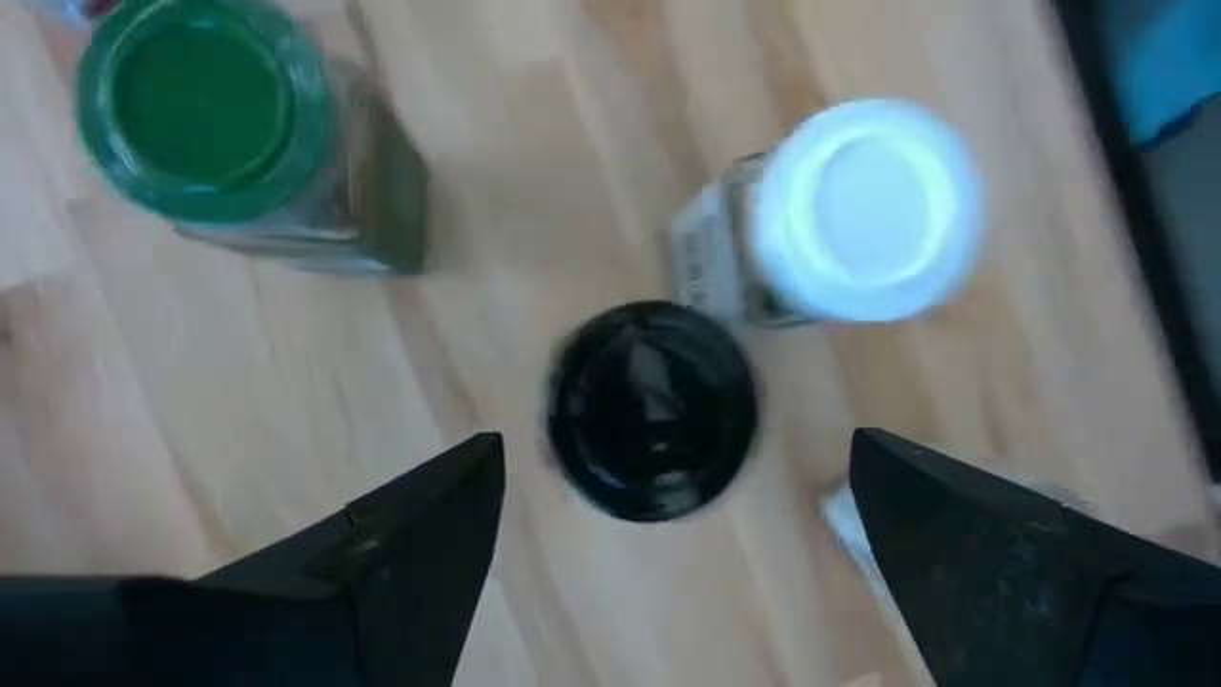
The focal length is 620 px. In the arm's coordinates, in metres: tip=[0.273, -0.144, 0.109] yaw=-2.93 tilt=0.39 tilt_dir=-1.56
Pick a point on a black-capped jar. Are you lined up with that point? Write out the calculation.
Black-capped jar: at (651, 409)
Going straight down, the gripper lands at: (662, 448)
Offset right in the image ≈ -0.002 m
Offset up in the image ≈ 0.008 m
Image right, in the arm's axes = (cos(yaw), sin(yaw)) = (cos(-2.93), sin(-2.93)) = (-0.978, -0.210)
Image up, in the arm's axes = (-sin(yaw), cos(yaw)) = (0.210, -0.978)
Move = offset right × image right + offset up × image up = -0.002 × (-0.978, -0.210) + 0.008 × (0.210, -0.978) = (0.004, -0.007) m
New position = tip + move = (0.273, -0.144) + (0.004, -0.007) = (0.277, -0.151) m
Length of the move = √(0.004² + (-0.007)²) = 0.008 m
Lined up (within 0.02 m)? 0.008 < 0.02, so yes
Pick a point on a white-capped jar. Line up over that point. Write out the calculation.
White-capped jar: at (863, 207)
Going straight down, the gripper lands at: (662, 448)
Offset right in the image ≈ 0.041 m
Offset up in the image ≈ 0.047 m
Image right, in the arm's axes = (cos(yaw), sin(yaw)) = (cos(-2.93), sin(-2.93)) = (-0.978, -0.210)
Image up, in the arm's axes = (-sin(yaw), cos(yaw)) = (0.210, -0.978)
Move = offset right × image right + offset up × image up = 0.041 × (-0.978, -0.210) + 0.047 × (0.210, -0.978) = (-0.030, -0.055) m
New position = tip + move = (0.273, -0.144) + (-0.030, -0.055) = (0.243, -0.199) m
Length of the move = √((-0.030)² + (-0.055)²) = 0.063 m
Already lined up (within 0.02 m)? 0.063 ≥ 0.02, so no
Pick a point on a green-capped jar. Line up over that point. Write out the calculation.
Green-capped jar: at (201, 105)
Going straight down, the gripper lands at: (662, 448)
Offset right in the image ≈ -0.083 m
Offset up in the image ≈ 0.062 m
Image right, in the arm's axes = (cos(yaw), sin(yaw)) = (cos(-2.93), sin(-2.93)) = (-0.978, -0.210)
Image up, in the arm's axes = (-sin(yaw), cos(yaw)) = (0.210, -0.978)
Move = offset right × image right + offset up × image up = -0.083 × (-0.978, -0.210) + 0.062 × (0.210, -0.978) = (0.094, -0.043) m
New position = tip + move = (0.273, -0.144) + (0.094, -0.043) = (0.367, -0.187) m
Length of the move = √(0.094² + (-0.043)²) = 0.103 m
Already lined up (within 0.02 m)? 0.103 ≥ 0.02, so no
